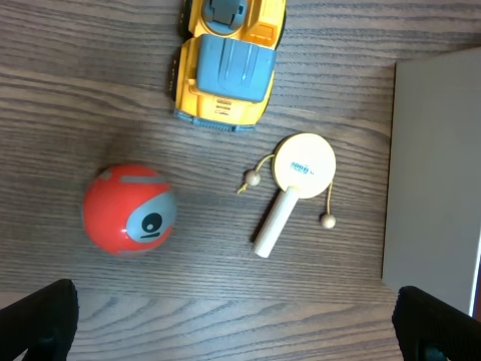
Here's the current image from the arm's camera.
### If the column index for the pale yellow disc toy were accidentally copied from the red ball, would it be too small or too large, with columns numbered left to right?
too small

### In a horizontally flipped copy of this photo, is the pale yellow disc toy to the right or left of the red ball?
left

